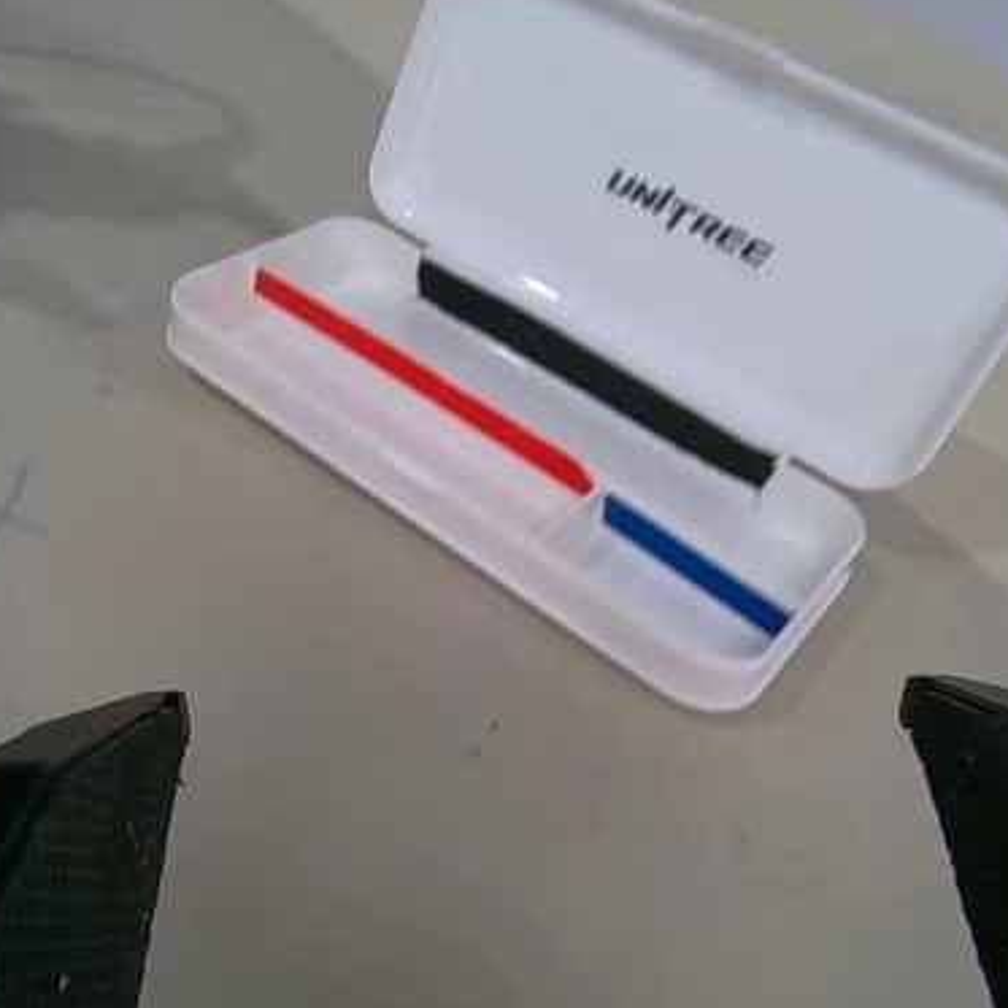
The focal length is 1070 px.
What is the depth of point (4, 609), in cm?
23.3
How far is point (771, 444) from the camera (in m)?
0.309
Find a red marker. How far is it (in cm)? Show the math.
Location: (555, 463)
Opposite edges: (257, 276), (592, 485)
Size in pixels = √((592 - 257)² + (485 - 276)²) = 395 px
True size ≈ 12.0 cm
Distance = focal length · true size / size in pixels = 1070 · 12.0 / 395 = 32.5 cm
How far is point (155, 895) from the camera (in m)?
0.094
